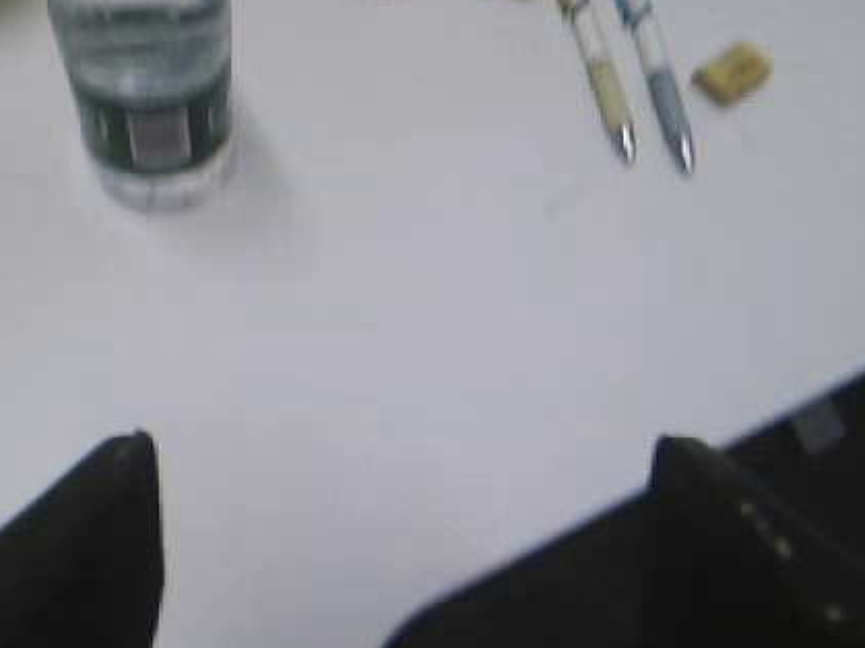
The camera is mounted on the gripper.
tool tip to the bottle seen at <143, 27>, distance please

23.0cm

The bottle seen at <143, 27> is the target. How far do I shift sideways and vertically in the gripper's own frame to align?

left by 7.6cm; up by 2.3cm

